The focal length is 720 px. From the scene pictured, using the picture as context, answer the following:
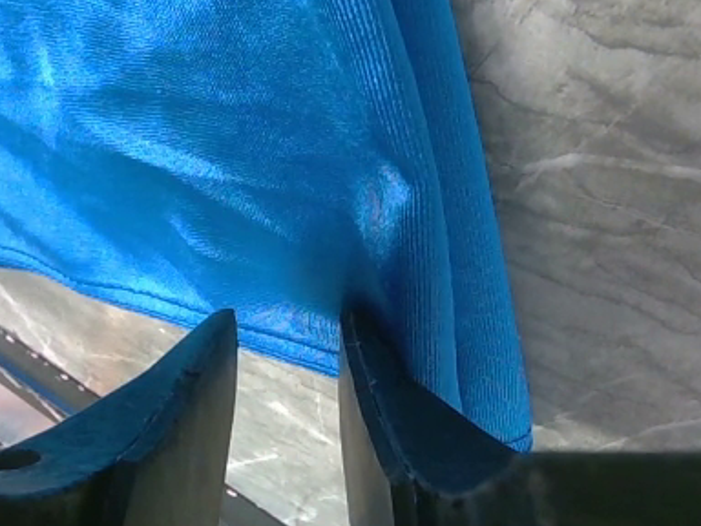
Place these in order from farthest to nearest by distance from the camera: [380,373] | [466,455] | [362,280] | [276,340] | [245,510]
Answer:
[245,510]
[276,340]
[362,280]
[380,373]
[466,455]

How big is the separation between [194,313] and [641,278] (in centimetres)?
12.0

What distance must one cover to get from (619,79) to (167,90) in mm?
76

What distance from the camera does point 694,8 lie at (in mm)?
71

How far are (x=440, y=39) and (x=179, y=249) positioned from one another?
100mm

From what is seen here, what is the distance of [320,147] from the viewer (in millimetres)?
112

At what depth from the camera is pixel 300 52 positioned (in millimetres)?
99

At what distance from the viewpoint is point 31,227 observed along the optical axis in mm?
203

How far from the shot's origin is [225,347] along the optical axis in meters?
0.13

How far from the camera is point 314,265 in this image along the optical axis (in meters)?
0.14

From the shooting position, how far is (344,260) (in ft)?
0.43

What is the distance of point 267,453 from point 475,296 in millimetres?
164

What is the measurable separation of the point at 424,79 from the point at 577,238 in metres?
0.03

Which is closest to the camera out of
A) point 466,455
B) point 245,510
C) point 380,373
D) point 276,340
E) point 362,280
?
point 466,455

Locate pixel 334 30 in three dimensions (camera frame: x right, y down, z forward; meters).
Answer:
(-0.002, -0.029, 0.089)

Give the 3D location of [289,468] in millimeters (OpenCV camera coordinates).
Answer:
(-22, 73, 258)

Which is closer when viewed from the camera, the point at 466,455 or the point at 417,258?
the point at 466,455

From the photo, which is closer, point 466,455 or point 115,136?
point 466,455

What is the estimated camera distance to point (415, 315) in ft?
0.39

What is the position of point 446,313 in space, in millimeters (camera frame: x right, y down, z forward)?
(15, 8, 118)

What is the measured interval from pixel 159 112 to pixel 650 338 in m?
0.09

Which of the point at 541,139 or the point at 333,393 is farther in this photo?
the point at 333,393

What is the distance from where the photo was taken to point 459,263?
11.2 centimetres
